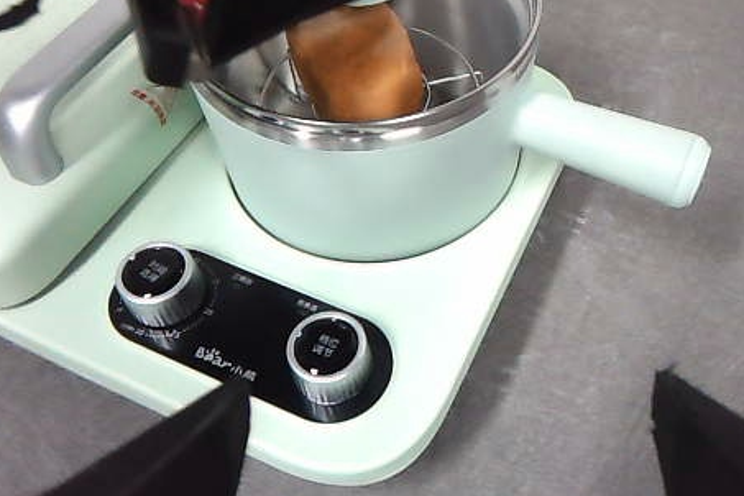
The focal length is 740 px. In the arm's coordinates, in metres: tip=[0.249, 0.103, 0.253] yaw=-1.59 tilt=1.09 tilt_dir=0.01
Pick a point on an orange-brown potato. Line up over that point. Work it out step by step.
Orange-brown potato: at (355, 58)
Spot straight below the gripper: below the picture
Offset right in the picture ~ -0.045 m
Offset up in the picture ~ 0.201 m
Picture right, in the arm's axes = (cos(yaw), sin(yaw)) = (cos(-1.59), sin(-1.59)) = (-0.019, -1.000)
Picture up, in the arm's axes = (-sin(yaw), cos(yaw)) = (1.000, -0.019)
Move = offset right * picture right + offset up * picture up = -0.045 * (-0.019, -1.000) + 0.201 * (1.000, -0.019) = (0.202, 0.041) m
Target = tip + move = (0.249, 0.103) + (0.202, 0.041) = (0.451, 0.144) m
Distance to move = sqrt(0.202**2 + 0.041**2) = 0.206 m
Lined up to begin with (within 0.02 m)? 0.206 >= 0.02, so no
